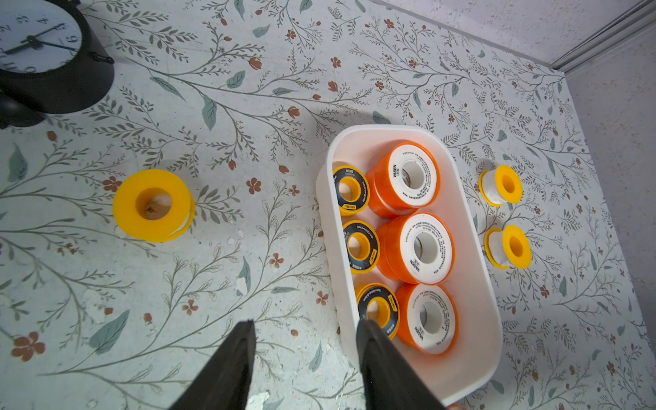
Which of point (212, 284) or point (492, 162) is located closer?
point (212, 284)

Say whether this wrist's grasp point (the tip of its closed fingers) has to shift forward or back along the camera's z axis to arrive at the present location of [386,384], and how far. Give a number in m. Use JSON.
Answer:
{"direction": "back", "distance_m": 0.026}

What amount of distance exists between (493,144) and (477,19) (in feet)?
0.880

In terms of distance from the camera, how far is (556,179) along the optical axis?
0.444m

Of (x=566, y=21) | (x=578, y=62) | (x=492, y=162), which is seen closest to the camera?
(x=492, y=162)

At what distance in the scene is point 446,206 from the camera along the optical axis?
28.0 centimetres

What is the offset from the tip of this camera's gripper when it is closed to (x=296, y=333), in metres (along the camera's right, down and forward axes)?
(-0.016, 0.074, 0.139)

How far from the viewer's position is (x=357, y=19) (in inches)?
14.29

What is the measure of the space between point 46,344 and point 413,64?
53.2cm

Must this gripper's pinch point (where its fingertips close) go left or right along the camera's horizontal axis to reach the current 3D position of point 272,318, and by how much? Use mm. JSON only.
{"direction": "left", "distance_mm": 40}

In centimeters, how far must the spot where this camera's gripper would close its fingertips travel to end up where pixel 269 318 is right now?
15.2

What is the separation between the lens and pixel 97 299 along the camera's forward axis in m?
0.190

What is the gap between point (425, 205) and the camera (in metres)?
0.261

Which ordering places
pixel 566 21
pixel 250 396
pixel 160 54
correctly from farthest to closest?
pixel 566 21 → pixel 160 54 → pixel 250 396

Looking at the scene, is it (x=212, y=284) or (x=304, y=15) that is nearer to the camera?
(x=212, y=284)

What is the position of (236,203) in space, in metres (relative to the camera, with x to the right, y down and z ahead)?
(-0.080, 0.000, 0.245)

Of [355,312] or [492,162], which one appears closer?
[355,312]

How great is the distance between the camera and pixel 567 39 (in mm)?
528

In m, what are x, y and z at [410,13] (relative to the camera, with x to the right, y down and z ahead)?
(0.183, -0.331, 0.427)

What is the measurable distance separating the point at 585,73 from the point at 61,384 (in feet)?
3.410

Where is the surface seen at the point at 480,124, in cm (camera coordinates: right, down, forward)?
(29.8, -13.0, 40.5)

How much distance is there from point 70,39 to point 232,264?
0.238m

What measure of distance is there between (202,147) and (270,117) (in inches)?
3.33

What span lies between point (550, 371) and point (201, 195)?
20.68 inches

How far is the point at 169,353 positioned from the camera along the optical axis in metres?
0.196

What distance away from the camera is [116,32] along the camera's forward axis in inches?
9.56

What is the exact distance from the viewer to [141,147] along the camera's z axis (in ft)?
0.744
